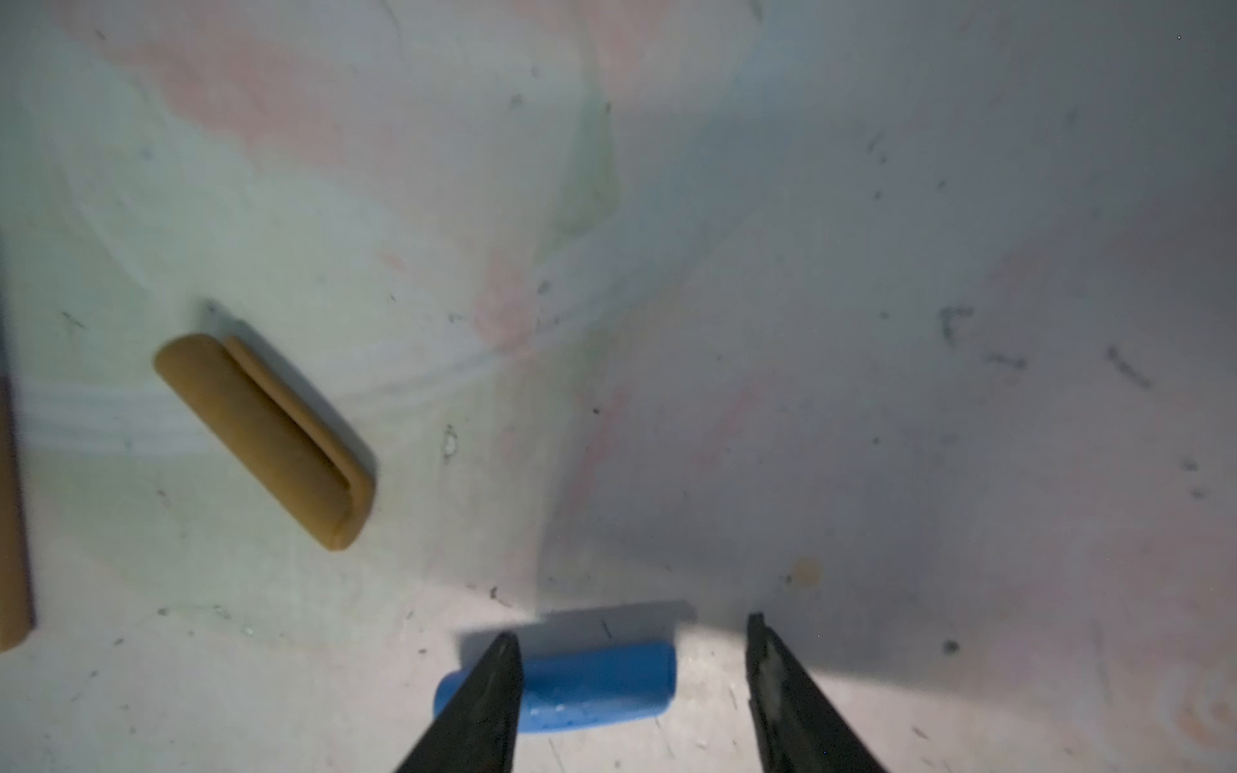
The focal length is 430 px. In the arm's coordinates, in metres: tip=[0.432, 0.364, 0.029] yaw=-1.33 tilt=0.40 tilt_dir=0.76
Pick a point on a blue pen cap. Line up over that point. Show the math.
Blue pen cap: pixel (596, 690)
Spot straight below the gripper: (631, 630)
Offset right in the picture ≈ -0.008 m
Offset up in the picture ≈ -0.010 m
Picture right, in the arm's axes = (cos(yaw), sin(yaw)) = (cos(-1.33), sin(-1.33)) = (0.238, -0.971)
Picture up, in the arm's axes = (-sin(yaw), cos(yaw)) = (0.971, 0.238)
Move = offset right * picture right + offset up * picture up = -0.008 * (0.238, -0.971) + (-0.010) * (0.971, 0.238) = (-0.012, 0.005) m
Target = tip + move = (0.432, 0.364) + (-0.012, 0.005) = (0.420, 0.369) m
Distance to move = sqrt((-0.012)^2 + 0.005^2) = 0.013 m
Lined up before moving (within 0.02 m)? 0.013 < 0.02, so yes
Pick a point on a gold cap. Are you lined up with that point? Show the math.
Gold cap: pixel (268, 435)
Spot straight below the gripper: (631, 630)
Offset right in the picture ≈ -0.083 m
Offset up in the picture ≈ 0.043 m
Picture right, in the arm's axes = (cos(yaw), sin(yaw)) = (cos(-1.33), sin(-1.33)) = (0.238, -0.971)
Picture up, in the arm's axes = (-sin(yaw), cos(yaw)) = (0.971, 0.238)
Move = offset right * picture right + offset up * picture up = -0.083 * (0.238, -0.971) + 0.043 * (0.971, 0.238) = (0.022, 0.091) m
Target = tip + move = (0.432, 0.364) + (0.022, 0.091) = (0.454, 0.455) m
Distance to move = sqrt(0.022^2 + 0.091^2) = 0.094 m
Lined up (within 0.02 m)? 0.094 >= 0.02, so no
